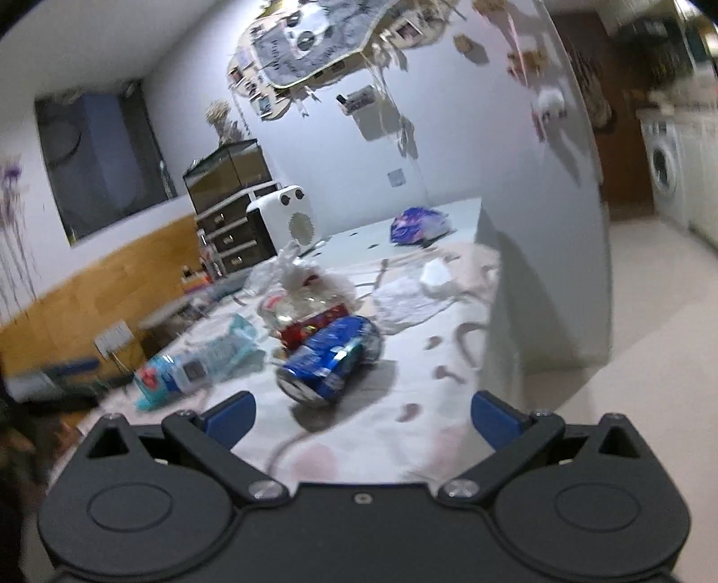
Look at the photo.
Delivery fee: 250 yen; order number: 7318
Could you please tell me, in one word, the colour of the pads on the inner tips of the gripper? Blue
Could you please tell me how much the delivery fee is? The delivery fee is 250 yen.
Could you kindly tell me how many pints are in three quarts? Six pints
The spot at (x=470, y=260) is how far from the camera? Approximately 20.2 inches
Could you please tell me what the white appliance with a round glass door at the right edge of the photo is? It is a front-loading washing machine.
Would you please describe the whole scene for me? A dark gripper is held in front of a table with a patterned covering, on which there are a shiny can, plastic packaging and other items. Behind it, a pale wall is decorated with hanging ornaments and what look like small photos. On the right, a light-coloured floor leads back to an area with a washing machine.
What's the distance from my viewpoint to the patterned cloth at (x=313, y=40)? Approximately 35.1 inches
